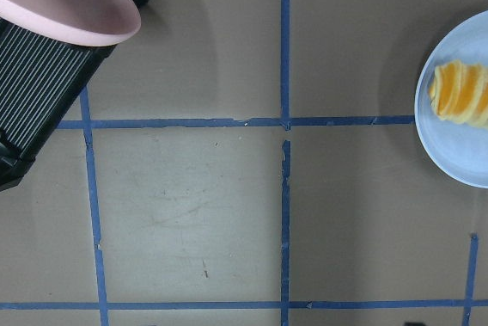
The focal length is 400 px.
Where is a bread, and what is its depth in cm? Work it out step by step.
Location: (480, 95)
Endpoints: (470, 125), (483, 65)
Size in pixels = sqrt((483 - 470)^2 + (125 - 65)^2) = 61 px
True size: about 6.7 cm
Depth = focal length * true size / size in pixels = 400 * 6.7 / 61 = 43.9 cm
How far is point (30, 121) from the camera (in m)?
0.465
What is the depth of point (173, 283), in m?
0.535
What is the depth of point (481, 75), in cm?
44.9
